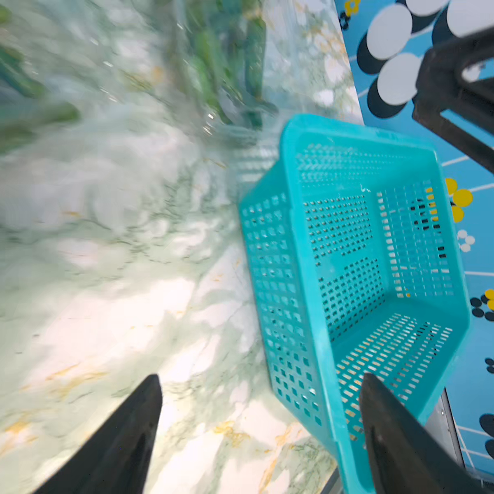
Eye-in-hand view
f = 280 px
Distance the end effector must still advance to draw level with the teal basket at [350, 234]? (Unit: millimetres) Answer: 304 millimetres
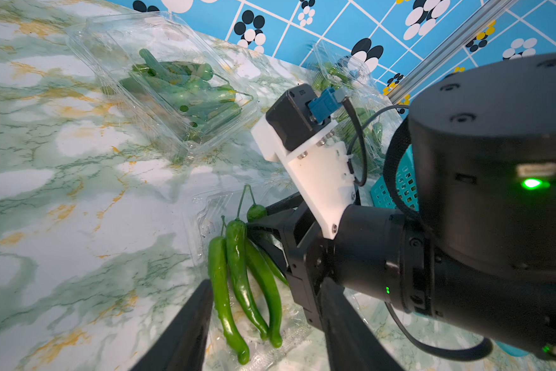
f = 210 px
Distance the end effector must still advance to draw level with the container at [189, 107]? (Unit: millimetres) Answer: 167 millimetres
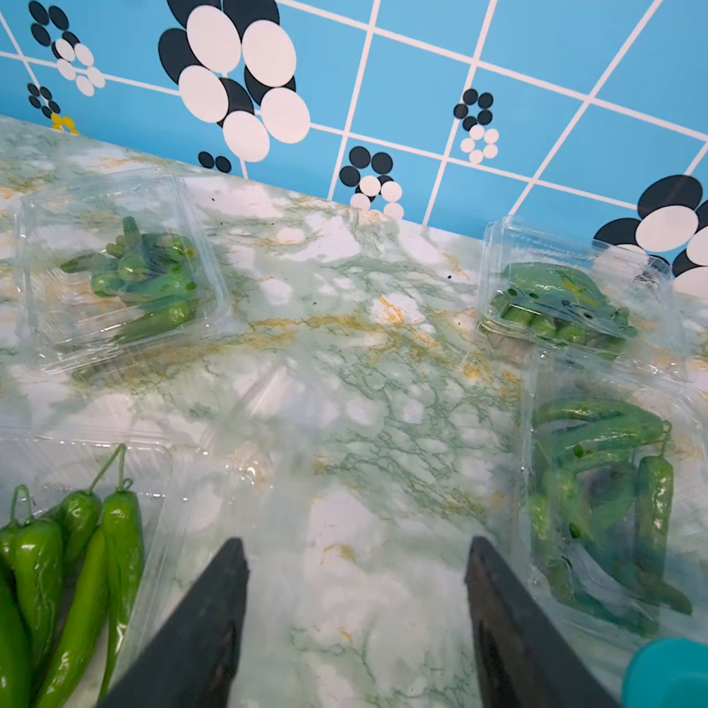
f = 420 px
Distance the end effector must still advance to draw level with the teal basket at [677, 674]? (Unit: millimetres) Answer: 34 millimetres
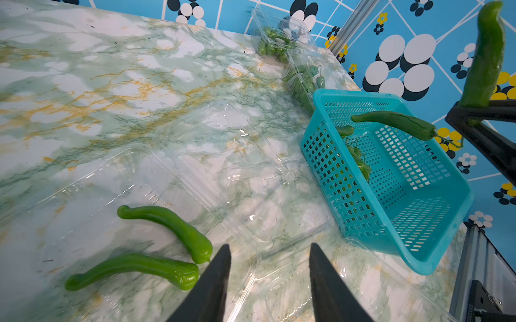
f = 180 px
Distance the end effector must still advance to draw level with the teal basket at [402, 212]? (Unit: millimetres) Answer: 222 millimetres
